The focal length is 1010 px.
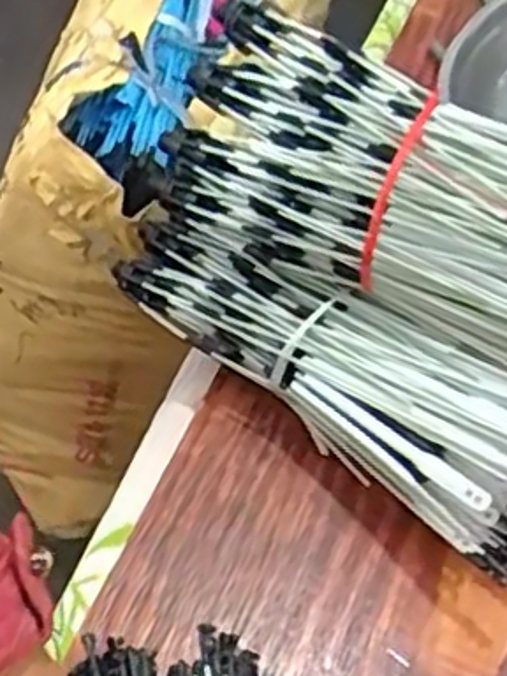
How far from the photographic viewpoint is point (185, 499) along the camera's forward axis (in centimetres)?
65.4

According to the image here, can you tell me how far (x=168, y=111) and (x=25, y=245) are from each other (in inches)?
7.22

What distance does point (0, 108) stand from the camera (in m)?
1.92

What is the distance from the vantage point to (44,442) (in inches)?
52.60

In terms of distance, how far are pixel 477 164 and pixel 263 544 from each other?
26.4 centimetres

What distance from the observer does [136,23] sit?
37.12 inches

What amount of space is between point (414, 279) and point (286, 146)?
0.11m

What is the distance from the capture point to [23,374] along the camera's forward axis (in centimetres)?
116.8

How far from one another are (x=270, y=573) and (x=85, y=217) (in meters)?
0.36

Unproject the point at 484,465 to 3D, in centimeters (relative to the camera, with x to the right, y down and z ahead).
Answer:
(13.1, 7.3, 57.7)

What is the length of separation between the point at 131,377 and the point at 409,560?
1.844 feet

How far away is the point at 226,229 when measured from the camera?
2.142ft

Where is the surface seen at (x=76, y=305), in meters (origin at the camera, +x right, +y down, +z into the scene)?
(-0.181, -0.033, 1.028)

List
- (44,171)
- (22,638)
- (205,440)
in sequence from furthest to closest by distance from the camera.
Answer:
(44,171) > (205,440) > (22,638)

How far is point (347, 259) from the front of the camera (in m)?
0.61

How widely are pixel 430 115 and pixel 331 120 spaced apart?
0.192 feet

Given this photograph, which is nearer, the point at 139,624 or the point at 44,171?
the point at 139,624

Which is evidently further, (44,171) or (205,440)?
(44,171)

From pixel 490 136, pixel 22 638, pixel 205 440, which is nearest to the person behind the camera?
pixel 22 638

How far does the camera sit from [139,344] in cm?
107.0

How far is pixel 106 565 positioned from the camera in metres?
0.65

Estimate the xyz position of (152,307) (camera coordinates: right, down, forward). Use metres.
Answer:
(-0.069, -0.020, 0.685)
